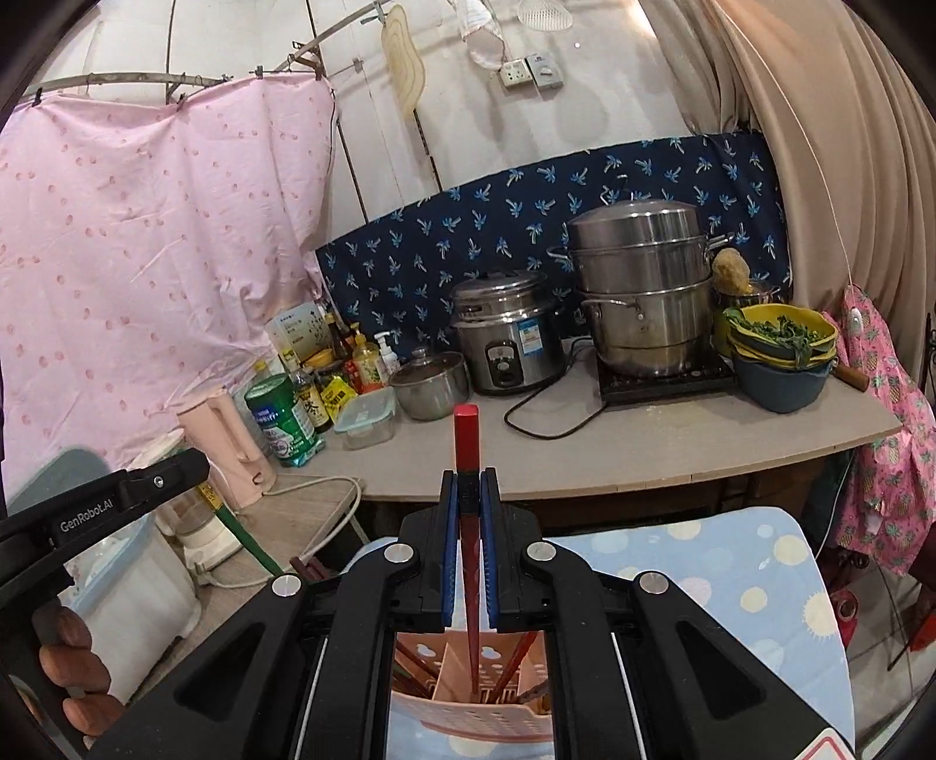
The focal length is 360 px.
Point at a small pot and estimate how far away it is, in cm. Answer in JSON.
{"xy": [430, 386], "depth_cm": 81.9}
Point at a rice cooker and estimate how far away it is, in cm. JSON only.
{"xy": [505, 315], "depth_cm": 76.5}
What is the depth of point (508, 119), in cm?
86.6
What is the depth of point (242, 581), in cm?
43.5
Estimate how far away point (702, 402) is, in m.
0.598
